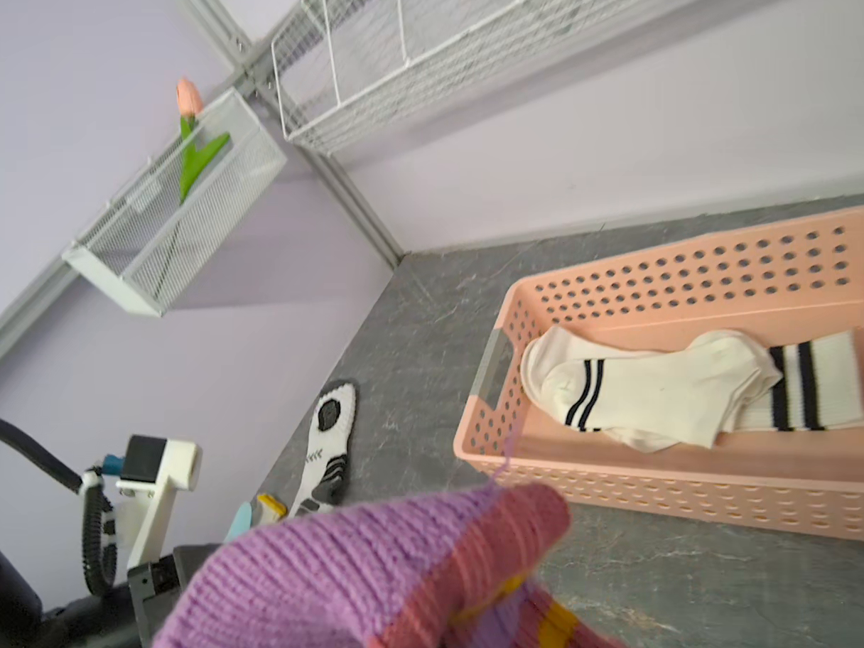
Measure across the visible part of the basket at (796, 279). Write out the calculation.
True size ≈ 21.7 cm
Edge pixels: (667, 245), (700, 519)
Apparent size = √((700 - 667)² + (519 - 245)²) = 276 px
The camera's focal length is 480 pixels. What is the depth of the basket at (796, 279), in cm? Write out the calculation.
Distance = focal length × true size / apparent size = 480 × 21.7 / 276 = 37.7 cm
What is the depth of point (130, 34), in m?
0.66
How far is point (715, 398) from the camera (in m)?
0.37
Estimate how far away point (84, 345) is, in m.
0.64
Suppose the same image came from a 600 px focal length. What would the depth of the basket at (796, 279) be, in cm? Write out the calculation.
Distance = focal length × true size / apparent size = 600 × 21.7 / 276 = 47.2 cm
